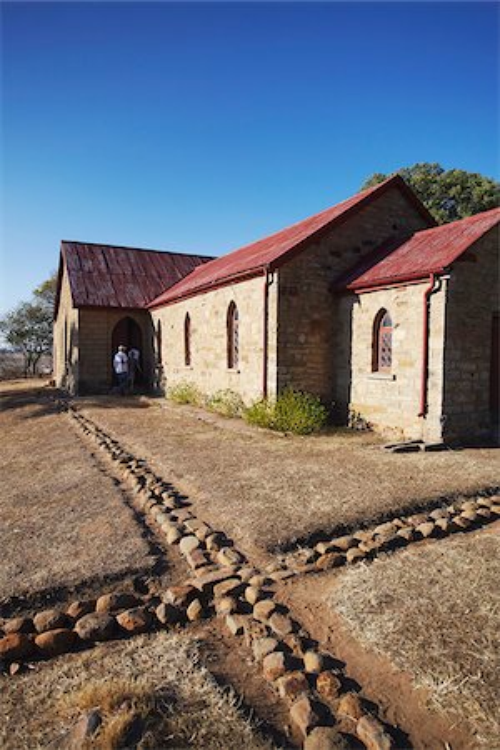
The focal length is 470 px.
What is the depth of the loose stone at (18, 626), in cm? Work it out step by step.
Edge pixels: (2, 628), (34, 625)
True size ≈ 22.1 cm
Size in the image = √((34 - 2)² + (628 - 625)²) = 32 px
Distance from the camera = focal length · true size / size in the image = 470 · 22.1 / 32 = 324.6 cm
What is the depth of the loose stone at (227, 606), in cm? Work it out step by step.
Edge pixels: (215, 606), (237, 606)
True size ≈ 17.0 cm
Size in the image = 237 - 215 = 22 px
Distance from the camera = focal length · true size / size in the image = 470 · 17.0 / 22 = 363.2 cm
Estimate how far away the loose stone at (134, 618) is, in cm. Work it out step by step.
Edge pixels: (116, 619), (151, 619)
True size ≈ 25.6 cm
Size in the image = 151 - 116 = 35 px
Distance from the camera = focal length · true size / size in the image = 470 · 25.6 / 35 = 343.8 cm
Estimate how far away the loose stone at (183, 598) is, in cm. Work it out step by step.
Edge pixels: (163, 597), (198, 594)
True size ≈ 27.7 cm
Size in the image = √((198 - 163)² + (597 - 594)²) = 35 px
Distance from the camera = focal length · true size / size in the image = 470 · 27.7 / 35 = 372.0 cm
